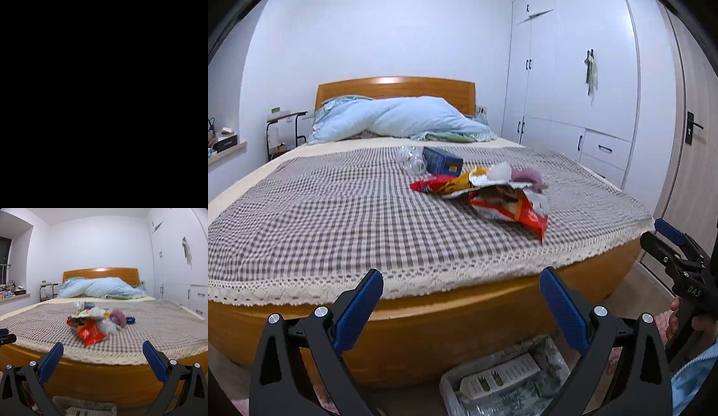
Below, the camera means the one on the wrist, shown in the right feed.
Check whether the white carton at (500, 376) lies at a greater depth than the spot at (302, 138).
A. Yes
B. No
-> B. No
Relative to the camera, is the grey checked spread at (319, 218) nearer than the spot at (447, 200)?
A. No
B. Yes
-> B. Yes
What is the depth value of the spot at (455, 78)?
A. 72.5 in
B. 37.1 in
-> A. 72.5 in
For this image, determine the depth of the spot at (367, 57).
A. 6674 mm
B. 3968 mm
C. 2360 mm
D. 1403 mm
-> D. 1403 mm
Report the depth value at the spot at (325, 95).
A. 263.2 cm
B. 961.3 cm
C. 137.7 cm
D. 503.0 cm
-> C. 137.7 cm
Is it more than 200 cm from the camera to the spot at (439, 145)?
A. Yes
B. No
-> B. No
